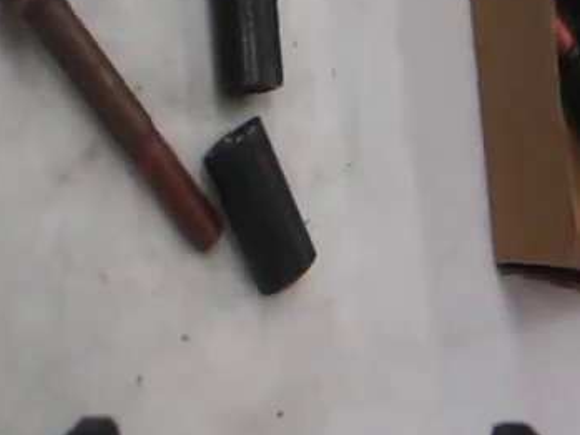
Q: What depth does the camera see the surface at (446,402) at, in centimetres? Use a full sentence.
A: Measured from the camera, the surface at (446,402) is 24.8 centimetres away.
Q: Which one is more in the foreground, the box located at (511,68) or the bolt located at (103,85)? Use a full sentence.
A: Between the box located at (511,68) and the bolt located at (103,85), the one closer to the camera is the bolt.
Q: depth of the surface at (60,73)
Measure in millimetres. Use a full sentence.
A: The range from the camera to the surface at (60,73) is 199 millimetres.
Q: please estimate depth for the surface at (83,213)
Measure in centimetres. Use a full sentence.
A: In this image, the depth of the surface at (83,213) is roughly 20.1 centimetres.
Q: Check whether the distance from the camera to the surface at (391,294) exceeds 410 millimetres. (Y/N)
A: N
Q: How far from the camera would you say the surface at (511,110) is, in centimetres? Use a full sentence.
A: From the lens, the surface at (511,110) is about 24.5 centimetres away.
